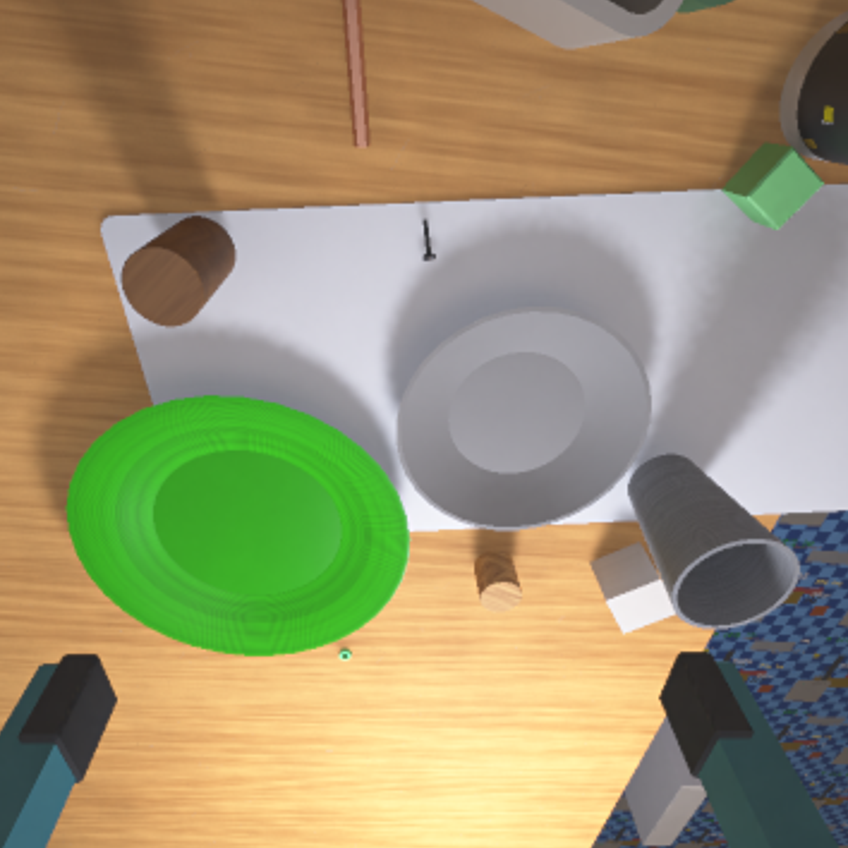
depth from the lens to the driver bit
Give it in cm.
Around 26.8 cm
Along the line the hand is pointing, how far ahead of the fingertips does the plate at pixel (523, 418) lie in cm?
Around 27.2 cm
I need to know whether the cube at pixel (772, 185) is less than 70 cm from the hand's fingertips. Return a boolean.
True
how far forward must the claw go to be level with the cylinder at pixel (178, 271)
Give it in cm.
Around 20.4 cm
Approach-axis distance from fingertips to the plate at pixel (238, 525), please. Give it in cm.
Around 26.7 cm
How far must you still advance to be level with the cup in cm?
Around 19.3 cm
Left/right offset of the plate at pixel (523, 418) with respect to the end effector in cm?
8.4 cm right
